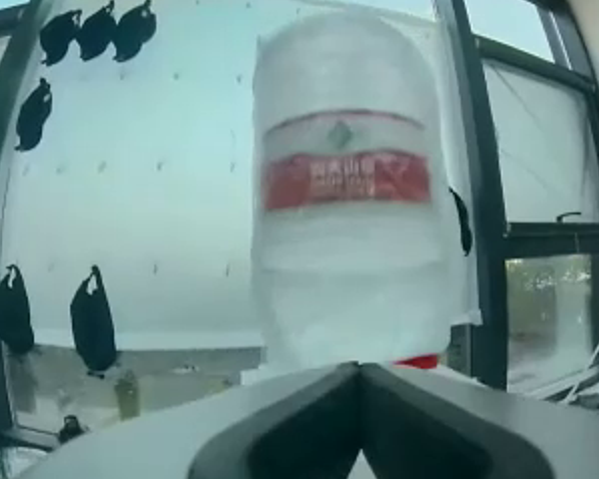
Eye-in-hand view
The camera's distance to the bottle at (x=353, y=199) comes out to 0.29 metres.
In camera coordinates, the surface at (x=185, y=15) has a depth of 0.95 metres.
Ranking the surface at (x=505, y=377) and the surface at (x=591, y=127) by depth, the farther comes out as the surface at (x=591, y=127).
